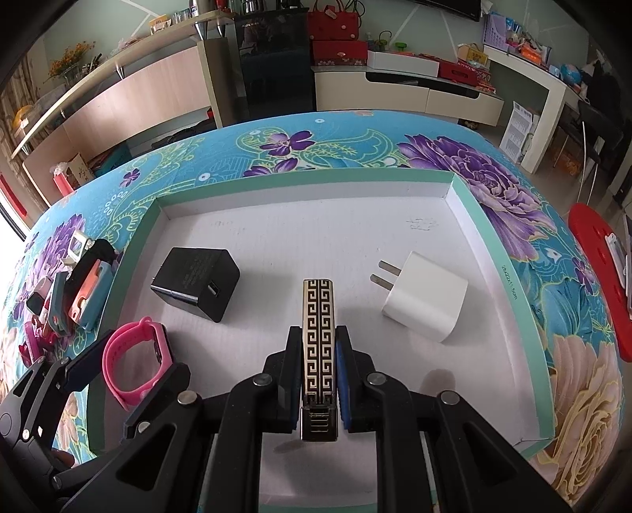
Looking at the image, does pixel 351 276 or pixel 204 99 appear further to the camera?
pixel 204 99

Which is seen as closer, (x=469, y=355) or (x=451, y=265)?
(x=469, y=355)

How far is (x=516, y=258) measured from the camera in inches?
6.34

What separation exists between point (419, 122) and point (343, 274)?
0.308 metres

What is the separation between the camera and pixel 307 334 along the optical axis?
0.360 ft

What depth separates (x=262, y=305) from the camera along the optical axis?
157mm

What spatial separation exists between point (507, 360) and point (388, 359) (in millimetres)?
90

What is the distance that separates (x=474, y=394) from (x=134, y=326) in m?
0.225

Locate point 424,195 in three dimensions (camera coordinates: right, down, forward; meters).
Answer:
(0.104, -0.072, 0.205)

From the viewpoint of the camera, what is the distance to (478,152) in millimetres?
259

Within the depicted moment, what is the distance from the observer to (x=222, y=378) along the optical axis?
0.430ft

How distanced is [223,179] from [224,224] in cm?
7.5

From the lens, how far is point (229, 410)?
61 mm

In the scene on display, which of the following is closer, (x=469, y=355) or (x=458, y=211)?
(x=469, y=355)

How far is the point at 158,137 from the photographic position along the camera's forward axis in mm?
1218

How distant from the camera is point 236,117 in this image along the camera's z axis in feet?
3.426

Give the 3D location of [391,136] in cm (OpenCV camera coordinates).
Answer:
(10.0, -17.6, 26.9)

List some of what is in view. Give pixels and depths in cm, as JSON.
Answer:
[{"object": "white charger", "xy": [425, 302], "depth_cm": 12.2}, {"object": "patterned lighter", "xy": [319, 339], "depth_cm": 10.9}, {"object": "black charger", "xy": [196, 282], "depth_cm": 13.4}]
